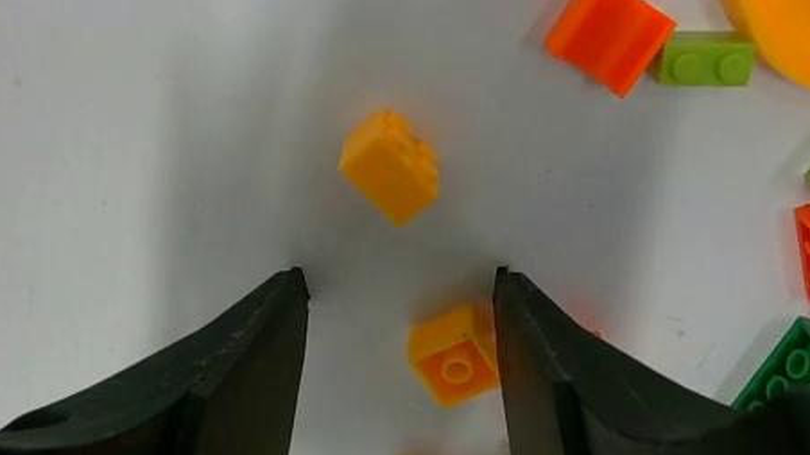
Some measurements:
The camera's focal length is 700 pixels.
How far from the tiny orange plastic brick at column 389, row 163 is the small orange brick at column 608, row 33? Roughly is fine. 2 in.
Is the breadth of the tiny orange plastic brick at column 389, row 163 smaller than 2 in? Yes.
